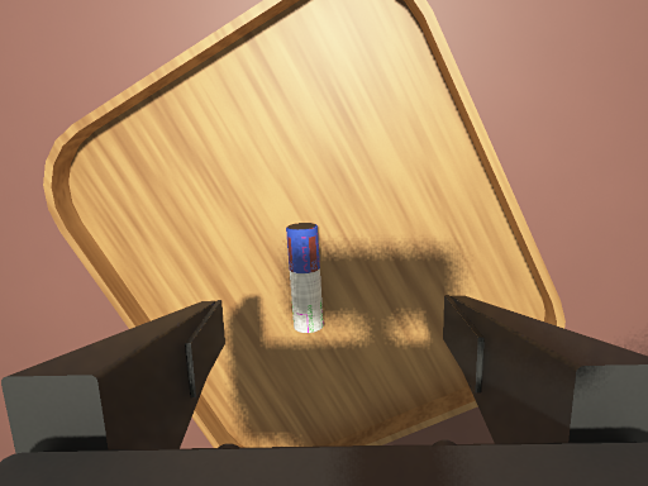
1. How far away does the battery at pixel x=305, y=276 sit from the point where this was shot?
Roughly 19.1 cm
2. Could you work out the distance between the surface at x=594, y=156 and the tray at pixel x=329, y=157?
Roughly 11.6 cm
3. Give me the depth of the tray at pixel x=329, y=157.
Roughly 19.0 cm
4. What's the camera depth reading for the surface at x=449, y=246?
Roughly 19.8 cm
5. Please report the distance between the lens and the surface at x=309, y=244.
Roughly 18.8 cm
